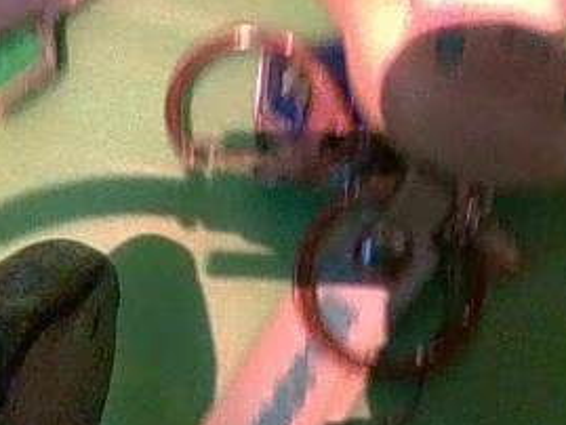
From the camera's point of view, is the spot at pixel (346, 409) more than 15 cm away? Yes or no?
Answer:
no
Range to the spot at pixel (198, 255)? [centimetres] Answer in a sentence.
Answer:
Measured from the camera, the spot at pixel (198, 255) is 12.2 cm away.
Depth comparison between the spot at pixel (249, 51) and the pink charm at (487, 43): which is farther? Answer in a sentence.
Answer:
Between the spot at pixel (249, 51) and the pink charm at (487, 43), the more distant from the lens is the spot at pixel (249, 51).
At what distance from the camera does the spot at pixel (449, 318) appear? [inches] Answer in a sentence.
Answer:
In camera coordinates, the spot at pixel (449, 318) has a depth of 4.5 in.
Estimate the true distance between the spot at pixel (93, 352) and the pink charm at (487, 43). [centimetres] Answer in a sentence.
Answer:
A straight line from the spot at pixel (93, 352) to the pink charm at (487, 43) would be 5.9 cm long.
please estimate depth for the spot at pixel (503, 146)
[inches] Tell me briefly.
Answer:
The depth of the spot at pixel (503, 146) is 4.1 in.
